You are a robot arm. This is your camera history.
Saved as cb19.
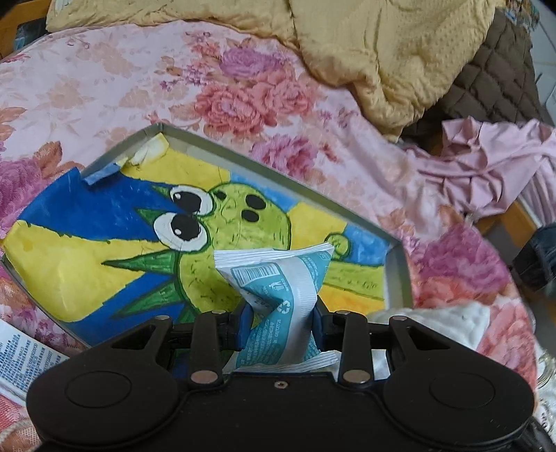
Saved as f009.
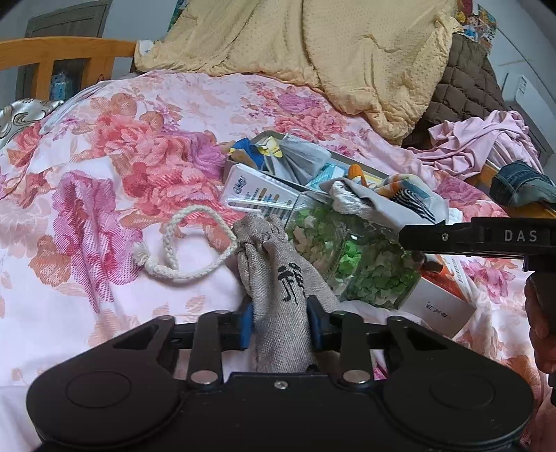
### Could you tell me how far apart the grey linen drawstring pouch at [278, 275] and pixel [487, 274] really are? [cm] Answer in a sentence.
They're about 38.0 cm apart.

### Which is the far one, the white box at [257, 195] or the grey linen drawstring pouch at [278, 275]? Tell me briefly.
The white box.

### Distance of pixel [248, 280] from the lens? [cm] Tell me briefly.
About 14.9 cm.

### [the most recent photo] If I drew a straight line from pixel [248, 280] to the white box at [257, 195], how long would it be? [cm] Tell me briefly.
Approximately 14.6 cm.

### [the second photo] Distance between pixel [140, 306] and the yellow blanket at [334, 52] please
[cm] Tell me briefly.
112.5 cm or so.

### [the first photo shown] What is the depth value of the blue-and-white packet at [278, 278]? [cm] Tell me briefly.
Around 13.2 cm.

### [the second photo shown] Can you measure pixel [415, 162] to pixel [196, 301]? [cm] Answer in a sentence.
It comes to 66.7 cm.

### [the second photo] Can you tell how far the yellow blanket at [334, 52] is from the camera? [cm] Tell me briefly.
85.3 cm, roughly.

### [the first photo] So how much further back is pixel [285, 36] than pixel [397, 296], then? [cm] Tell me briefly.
21.1 cm, approximately.

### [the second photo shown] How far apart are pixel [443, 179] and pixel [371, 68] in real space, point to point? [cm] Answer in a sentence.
My estimate is 67.7 cm.

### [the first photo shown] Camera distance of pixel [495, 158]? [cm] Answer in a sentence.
It's about 36.2 cm away.

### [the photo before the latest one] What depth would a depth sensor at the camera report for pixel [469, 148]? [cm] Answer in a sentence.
It's 42.1 cm away.

